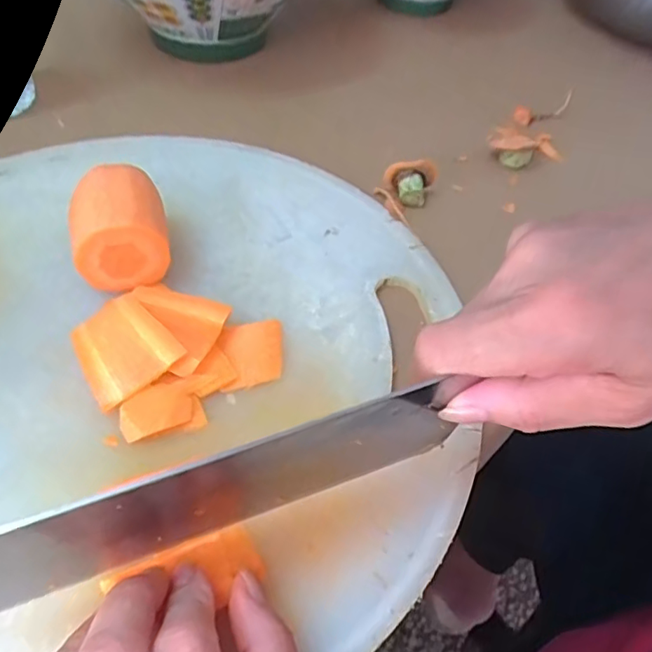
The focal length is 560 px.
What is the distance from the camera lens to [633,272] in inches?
5.98

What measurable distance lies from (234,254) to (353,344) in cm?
9.2

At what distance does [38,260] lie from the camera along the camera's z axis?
310 mm

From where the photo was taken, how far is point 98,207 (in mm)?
273

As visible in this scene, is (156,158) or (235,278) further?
(156,158)

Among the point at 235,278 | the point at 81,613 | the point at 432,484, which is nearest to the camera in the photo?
the point at 81,613

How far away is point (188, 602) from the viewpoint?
0.18 m

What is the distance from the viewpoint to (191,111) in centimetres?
87.6

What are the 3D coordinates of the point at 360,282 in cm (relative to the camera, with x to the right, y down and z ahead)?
(1.9, -2.4, 31.7)

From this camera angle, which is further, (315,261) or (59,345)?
(315,261)

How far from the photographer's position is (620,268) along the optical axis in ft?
0.50

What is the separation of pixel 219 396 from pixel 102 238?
9.6 cm

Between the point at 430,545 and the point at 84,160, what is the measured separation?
31.2cm

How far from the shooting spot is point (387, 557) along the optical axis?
0.22 m

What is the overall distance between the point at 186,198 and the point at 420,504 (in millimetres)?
235

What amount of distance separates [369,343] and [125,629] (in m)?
0.17

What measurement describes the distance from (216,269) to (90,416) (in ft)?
0.35

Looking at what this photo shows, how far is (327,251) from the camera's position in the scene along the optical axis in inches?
13.08

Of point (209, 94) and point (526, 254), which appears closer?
point (526, 254)

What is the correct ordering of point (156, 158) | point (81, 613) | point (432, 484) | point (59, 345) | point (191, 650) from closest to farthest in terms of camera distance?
point (191, 650) < point (81, 613) < point (432, 484) < point (59, 345) < point (156, 158)

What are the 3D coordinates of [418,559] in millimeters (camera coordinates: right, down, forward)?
(37, 93, 223)

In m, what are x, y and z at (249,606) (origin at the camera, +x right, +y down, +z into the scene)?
(-0.026, 0.096, 0.191)

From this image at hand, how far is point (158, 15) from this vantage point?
43.0 centimetres
